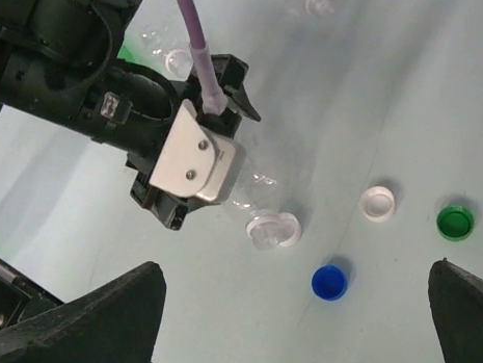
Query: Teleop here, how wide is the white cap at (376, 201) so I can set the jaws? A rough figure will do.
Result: 0.03m
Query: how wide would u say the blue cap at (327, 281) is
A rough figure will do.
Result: 0.03m
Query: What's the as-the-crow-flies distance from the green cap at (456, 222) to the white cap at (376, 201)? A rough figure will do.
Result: 0.07m
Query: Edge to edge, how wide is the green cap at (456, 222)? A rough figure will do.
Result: 0.03m
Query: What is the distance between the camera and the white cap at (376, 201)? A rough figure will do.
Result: 0.41m
